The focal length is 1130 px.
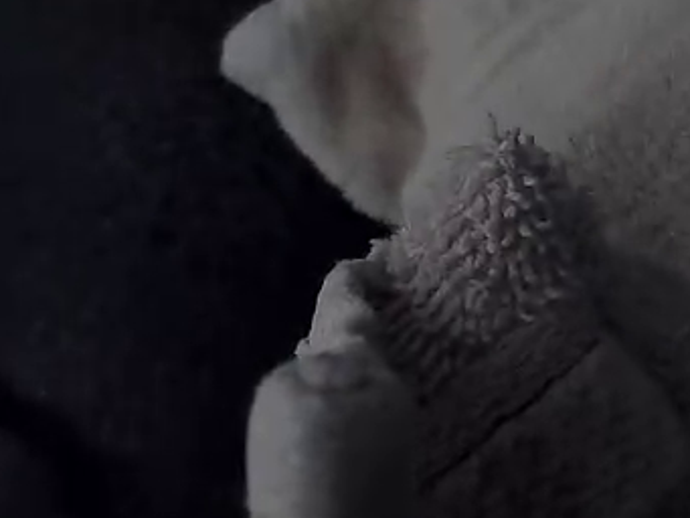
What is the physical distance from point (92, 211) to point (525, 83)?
0.575ft

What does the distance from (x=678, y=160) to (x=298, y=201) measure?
0.369 ft

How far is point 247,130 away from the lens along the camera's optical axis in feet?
1.04

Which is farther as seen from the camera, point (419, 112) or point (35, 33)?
point (35, 33)

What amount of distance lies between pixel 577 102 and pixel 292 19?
3.05 inches

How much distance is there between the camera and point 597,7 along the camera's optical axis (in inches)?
9.23

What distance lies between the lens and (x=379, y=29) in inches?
10.50

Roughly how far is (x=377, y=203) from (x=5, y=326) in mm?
183

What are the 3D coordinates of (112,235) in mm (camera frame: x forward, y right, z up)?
(352, -74, 8)

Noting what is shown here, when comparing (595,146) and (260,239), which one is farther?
(260,239)

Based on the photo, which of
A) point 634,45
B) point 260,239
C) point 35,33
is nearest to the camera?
point 634,45

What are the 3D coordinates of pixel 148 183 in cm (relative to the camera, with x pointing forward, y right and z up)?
(34.5, -6.1, 2.4)

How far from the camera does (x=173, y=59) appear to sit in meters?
0.35

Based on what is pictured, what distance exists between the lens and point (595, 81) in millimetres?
230

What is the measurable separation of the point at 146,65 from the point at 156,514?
15.0 centimetres

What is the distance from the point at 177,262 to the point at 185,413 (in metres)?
0.05

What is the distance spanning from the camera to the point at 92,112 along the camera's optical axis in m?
0.38

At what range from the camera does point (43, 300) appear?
37.4 centimetres

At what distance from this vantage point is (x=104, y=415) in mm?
332

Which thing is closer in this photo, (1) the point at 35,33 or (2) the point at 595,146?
(2) the point at 595,146

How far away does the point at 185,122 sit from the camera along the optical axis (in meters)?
0.34

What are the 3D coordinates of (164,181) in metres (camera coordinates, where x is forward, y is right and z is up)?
(0.339, -0.055, 0.024)

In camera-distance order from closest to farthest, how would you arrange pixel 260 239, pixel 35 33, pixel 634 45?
1. pixel 634 45
2. pixel 260 239
3. pixel 35 33
